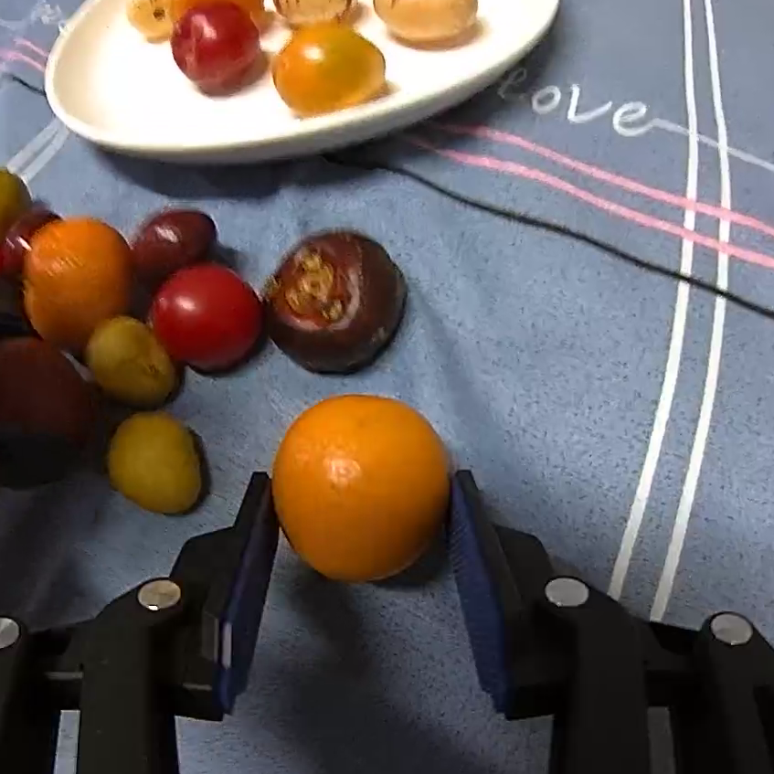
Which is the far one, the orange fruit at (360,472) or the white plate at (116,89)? The white plate is more distant.
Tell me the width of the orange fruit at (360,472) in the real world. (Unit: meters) Around 0.035 meters, I'd say.
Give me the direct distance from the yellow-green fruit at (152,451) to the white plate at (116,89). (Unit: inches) approx 7.9 inches
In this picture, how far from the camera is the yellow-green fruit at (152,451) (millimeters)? Roughly 138 millimeters from the viewpoint.
